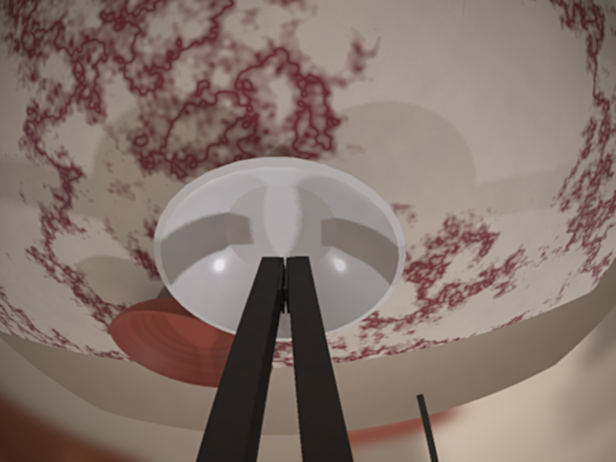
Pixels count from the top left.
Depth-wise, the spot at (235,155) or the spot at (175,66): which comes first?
the spot at (175,66)
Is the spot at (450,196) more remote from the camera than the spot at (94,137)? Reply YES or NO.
YES
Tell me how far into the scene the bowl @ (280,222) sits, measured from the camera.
approx. 12.8 cm
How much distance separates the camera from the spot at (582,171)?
approx. 11.6 cm
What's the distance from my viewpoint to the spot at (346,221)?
approx. 12.5 cm
